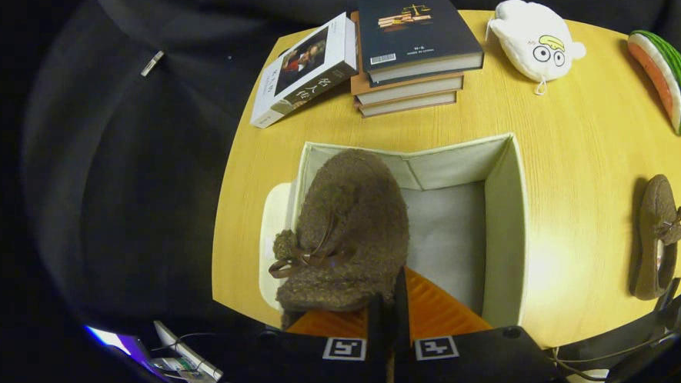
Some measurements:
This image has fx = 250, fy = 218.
Query: How far does point x=310, y=66 lie from the point of view of this shot? [mm]
Result: 391 mm
Query: white plush toy visible?
Result: yep
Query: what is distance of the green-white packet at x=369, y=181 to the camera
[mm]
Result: No green-white packet in view, so I can't say.
Query: distance point x=418, y=118 and point x=562, y=274
[mm]
Result: 375 mm
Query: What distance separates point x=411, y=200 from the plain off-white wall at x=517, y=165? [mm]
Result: I don't see a plain off-white wall.
Query: Guess how far the leaning book is from the lens. [mm]
Result: 401 mm
Query: Find the cream fabric storage box and give the pixel.
Result: x=505, y=214
